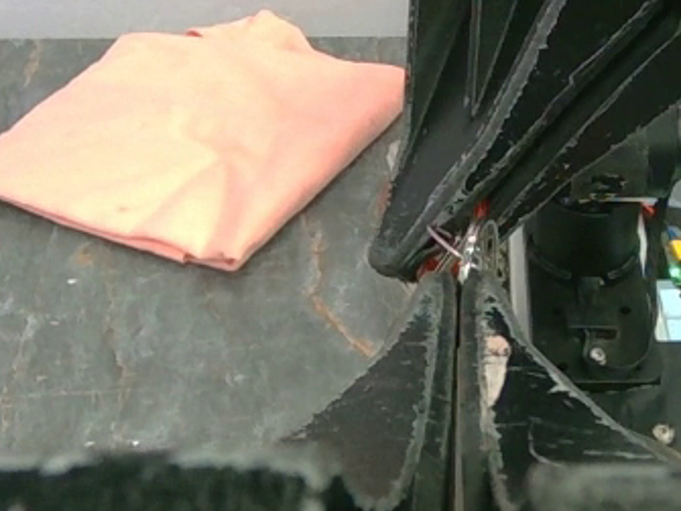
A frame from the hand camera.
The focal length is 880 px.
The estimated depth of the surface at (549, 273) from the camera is 20.3 inches.
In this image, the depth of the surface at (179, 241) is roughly 22.2 inches.
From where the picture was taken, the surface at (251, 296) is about 21.6 inches away.
